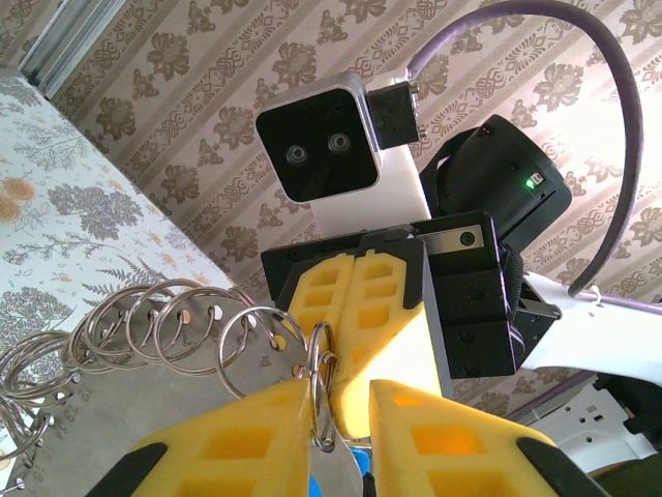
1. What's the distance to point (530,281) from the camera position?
31.7 cm
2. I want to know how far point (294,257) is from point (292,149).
4.7 cm
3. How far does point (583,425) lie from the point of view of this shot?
39.9 cm
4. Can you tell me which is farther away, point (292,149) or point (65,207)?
Point (65,207)
